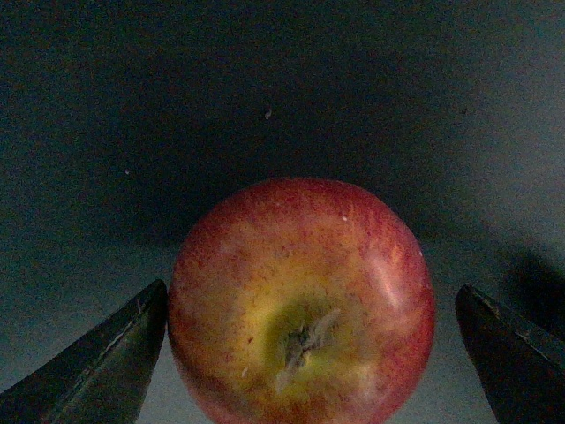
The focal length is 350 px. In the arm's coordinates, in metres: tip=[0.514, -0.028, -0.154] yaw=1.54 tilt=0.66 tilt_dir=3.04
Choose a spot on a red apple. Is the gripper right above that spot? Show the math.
Red apple: pixel (299, 300)
Where the gripper would land: (310, 295)
Gap right in the image ≈ -0.006 m
Gap up in the image ≈ 0.001 m
Image right, in the arm's axes = (cos(yaw), sin(yaw)) = (cos(1.54), sin(1.54)) = (0.031, 1.000)
Image up, in the arm's axes = (-sin(yaw), cos(yaw)) = (-1.000, 0.031)
Move = gap right × image right + gap up × image up = -0.006 × (0.031, 1.000) + 0.001 × (-1.000, 0.031) = (-0.001, -0.006) m
Target = tip + move = (0.514, -0.028) + (-0.001, -0.006) = (0.513, -0.034) m
Distance to move = √((-0.001)² + (-0.006)²) = 0.006 m
Lined up (within 0.02 m)? 0.006 < 0.02, so yes
